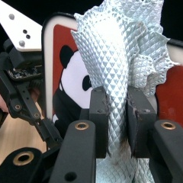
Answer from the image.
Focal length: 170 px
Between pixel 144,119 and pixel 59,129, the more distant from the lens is pixel 59,129.
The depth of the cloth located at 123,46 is 0.09 m.
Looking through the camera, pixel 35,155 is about 0.06 m away.
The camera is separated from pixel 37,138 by 0.39 m.
